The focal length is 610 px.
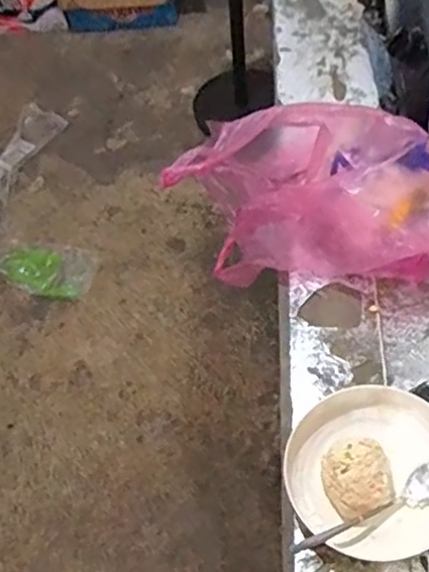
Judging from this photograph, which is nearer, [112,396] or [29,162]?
[112,396]

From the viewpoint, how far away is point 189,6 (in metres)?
2.28

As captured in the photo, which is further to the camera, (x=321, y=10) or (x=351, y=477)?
(x=321, y=10)

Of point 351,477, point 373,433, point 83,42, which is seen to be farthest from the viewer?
point 83,42

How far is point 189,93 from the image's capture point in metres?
2.10

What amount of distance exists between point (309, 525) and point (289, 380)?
18.2cm

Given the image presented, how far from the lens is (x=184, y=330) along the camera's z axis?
65.77 inches

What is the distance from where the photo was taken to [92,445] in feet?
5.01

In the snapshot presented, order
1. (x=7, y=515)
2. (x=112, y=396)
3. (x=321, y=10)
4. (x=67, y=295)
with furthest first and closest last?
1. (x=67, y=295)
2. (x=112, y=396)
3. (x=7, y=515)
4. (x=321, y=10)

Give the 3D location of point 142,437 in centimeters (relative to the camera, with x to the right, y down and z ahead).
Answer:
(-17.6, 38.8, 150.9)

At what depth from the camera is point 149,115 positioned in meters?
2.15

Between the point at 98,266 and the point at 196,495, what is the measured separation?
2.385ft

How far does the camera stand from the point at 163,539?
1389mm

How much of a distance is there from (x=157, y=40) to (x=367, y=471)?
194.7 centimetres

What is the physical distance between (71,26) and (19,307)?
41.50 inches

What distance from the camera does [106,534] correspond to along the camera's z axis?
1411 millimetres

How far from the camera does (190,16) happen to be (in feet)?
7.40

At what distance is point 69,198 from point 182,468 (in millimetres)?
923

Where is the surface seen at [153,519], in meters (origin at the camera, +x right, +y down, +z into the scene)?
(-0.144, 0.567, 1.417)

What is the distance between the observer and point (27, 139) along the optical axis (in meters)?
2.04

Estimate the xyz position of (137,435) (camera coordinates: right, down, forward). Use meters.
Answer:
(-0.189, 0.383, 1.513)

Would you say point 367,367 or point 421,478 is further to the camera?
point 367,367

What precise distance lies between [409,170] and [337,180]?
9.2cm
